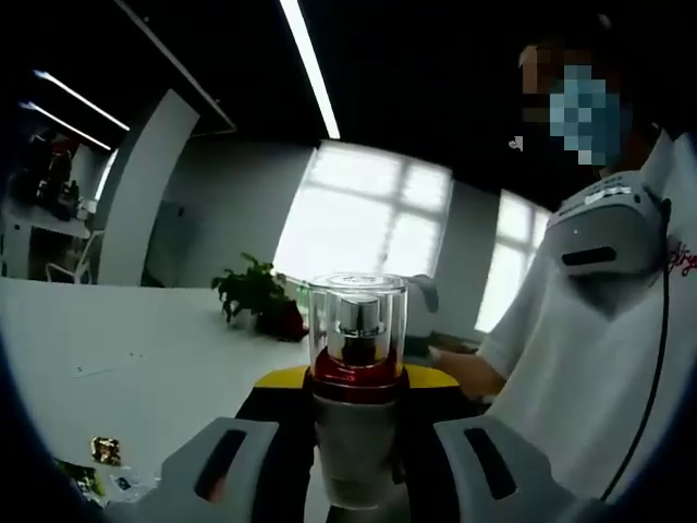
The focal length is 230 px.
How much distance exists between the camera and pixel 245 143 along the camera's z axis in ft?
9.018

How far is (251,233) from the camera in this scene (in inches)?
102.55

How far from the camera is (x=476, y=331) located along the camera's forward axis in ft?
7.647

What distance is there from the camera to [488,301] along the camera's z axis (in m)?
2.349

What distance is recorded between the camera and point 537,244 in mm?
2333

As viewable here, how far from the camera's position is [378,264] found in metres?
2.547

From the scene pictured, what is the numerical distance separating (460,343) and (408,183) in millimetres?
1946

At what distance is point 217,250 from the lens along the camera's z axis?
2.595 m

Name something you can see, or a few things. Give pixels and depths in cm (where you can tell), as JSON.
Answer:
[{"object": "gold sachet", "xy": [107, 449]}, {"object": "potted plant", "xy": [255, 296], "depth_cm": 96.0}, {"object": "white pump bottle", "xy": [355, 436], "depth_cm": 8.2}, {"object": "white table", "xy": [131, 348]}]

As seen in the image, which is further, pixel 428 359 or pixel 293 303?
pixel 293 303

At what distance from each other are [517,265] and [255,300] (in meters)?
2.856

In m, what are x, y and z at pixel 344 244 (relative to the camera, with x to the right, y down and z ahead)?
(-0.095, -0.188, 2.588)

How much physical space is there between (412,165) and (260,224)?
1.995m

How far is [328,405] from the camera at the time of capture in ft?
0.274

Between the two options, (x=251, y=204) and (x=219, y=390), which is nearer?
(x=219, y=390)

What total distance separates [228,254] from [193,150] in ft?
6.695

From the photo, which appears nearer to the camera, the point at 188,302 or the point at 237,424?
the point at 237,424

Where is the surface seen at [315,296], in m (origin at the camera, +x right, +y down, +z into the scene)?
(-0.015, 0.014, 0.089)
